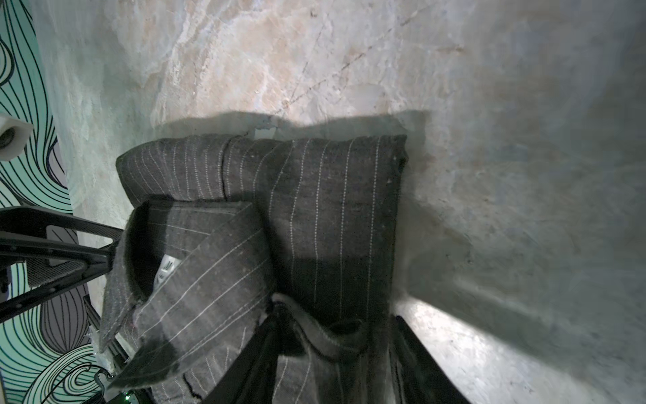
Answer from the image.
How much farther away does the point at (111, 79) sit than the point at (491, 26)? Roughly 0.174 m
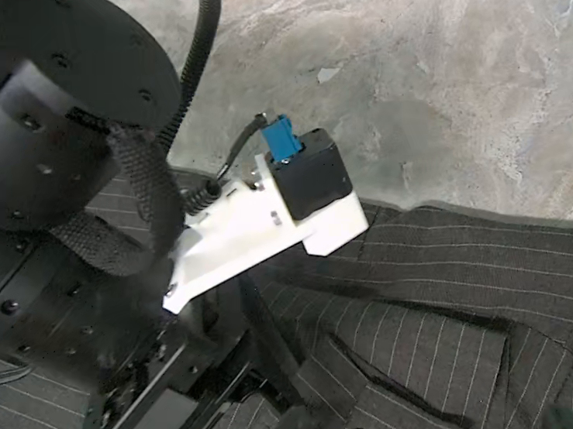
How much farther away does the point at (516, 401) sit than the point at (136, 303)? Roughly 0.053 m
